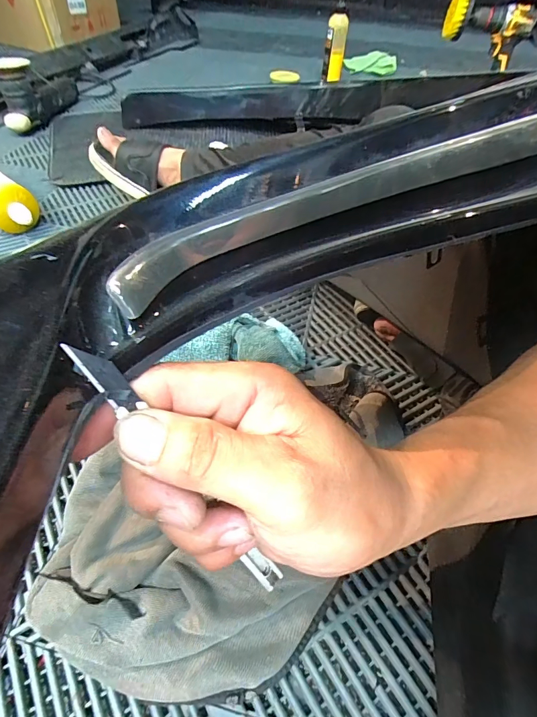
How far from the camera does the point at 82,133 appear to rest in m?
0.948

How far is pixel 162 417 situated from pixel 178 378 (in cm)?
1.6

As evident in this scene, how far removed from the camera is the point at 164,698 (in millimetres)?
272

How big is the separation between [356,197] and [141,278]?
0.357ft

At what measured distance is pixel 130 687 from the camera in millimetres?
277

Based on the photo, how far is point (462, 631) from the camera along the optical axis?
0.918ft

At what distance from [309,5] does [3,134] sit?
1619 mm

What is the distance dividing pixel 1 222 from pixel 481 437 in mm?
794

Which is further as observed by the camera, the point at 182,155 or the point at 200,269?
the point at 182,155

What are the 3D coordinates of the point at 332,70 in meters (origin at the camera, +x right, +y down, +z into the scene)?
(0.204, -0.936, 1.298)

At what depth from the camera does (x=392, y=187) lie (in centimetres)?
19.1

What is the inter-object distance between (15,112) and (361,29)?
1.449 metres

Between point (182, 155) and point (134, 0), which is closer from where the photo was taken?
point (182, 155)

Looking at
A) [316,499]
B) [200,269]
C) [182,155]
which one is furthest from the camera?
[182,155]

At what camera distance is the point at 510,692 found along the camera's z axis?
0.234m

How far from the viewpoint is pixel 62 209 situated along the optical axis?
2.470 feet

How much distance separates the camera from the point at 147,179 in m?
0.692

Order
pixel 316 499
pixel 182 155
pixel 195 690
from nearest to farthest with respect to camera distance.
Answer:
pixel 316 499
pixel 195 690
pixel 182 155

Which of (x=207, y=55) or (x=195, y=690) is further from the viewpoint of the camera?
(x=207, y=55)

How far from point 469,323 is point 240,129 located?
87.5 centimetres

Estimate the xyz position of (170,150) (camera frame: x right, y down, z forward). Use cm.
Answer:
(-17.6, -36.5, 68.2)

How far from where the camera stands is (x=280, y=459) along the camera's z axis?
0.396 ft

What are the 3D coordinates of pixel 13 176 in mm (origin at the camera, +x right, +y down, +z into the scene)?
(-576, -405, 845)
